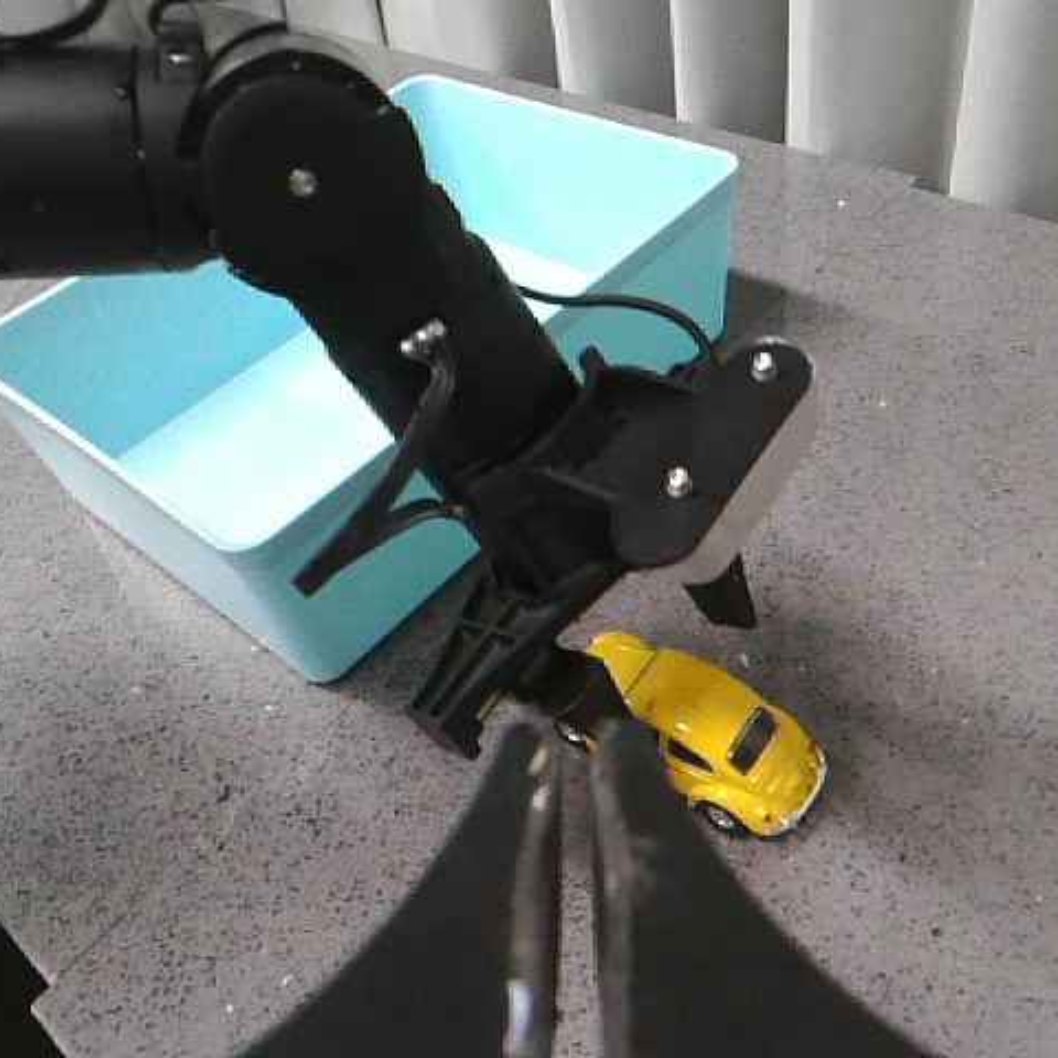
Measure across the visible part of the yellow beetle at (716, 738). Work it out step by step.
Real span ≈ 10.4 cm
Opposite edges: (602, 634), (801, 815)
Span in the image = √((801 - 602)² + (815 - 634)²) = 269 px
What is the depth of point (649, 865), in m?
0.081
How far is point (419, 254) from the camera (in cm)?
27.4
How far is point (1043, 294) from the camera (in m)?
0.589
